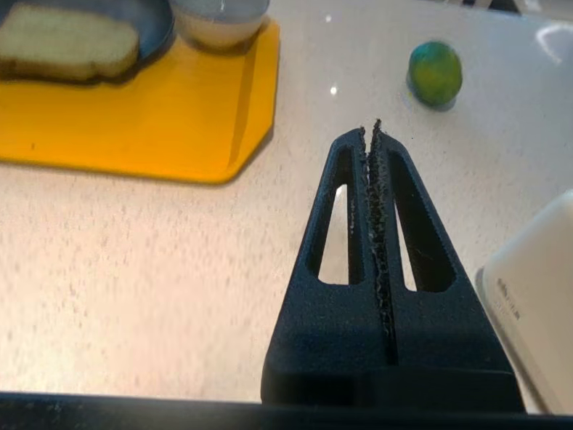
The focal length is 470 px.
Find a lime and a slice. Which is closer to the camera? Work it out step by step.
Lime: pixel (433, 60), depth ~ 54.5 cm
Slice: pixel (59, 43), depth ~ 47.2 cm
Compare the depths: 47.2 < 54.5
Closer to the camera: slice
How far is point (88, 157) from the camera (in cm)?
43.5
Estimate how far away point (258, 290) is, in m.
0.390
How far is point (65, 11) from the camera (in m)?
0.508
